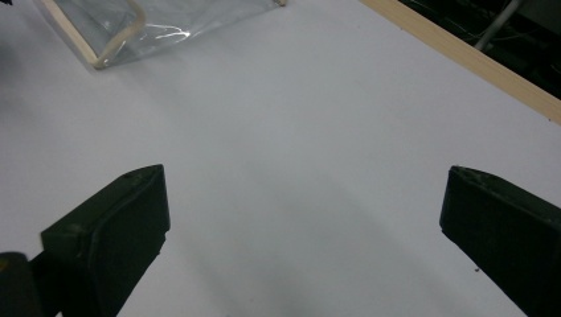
How much more remote from the camera is the spot at pixel (482, 29) than the spot at pixel (103, 143) (centimetres)? Leave out the unit.
Answer:
127.3
Which is the far one, the spot at pixel (189, 192) or the spot at pixel (401, 83)?
Answer:
spot at pixel (401, 83)
So which is further, the spot at pixel (479, 46) or the spot at pixel (322, 45)?
Answer:
spot at pixel (479, 46)
How much distance separates the camera from the spot at pixel (215, 227) (centimetres)? Leave out the unit.
Answer:
21.2
Give me the direct distance from the spot at pixel (322, 45) to the spot at pixel (401, 83). [centimetres] Leave out the unit.
Answer:
10.2
How far apart, point to point, are the spot at pixel (189, 192) and the spot at pixel (103, 143) (centimetres)? Leave out the unit.
Answer:
8.7
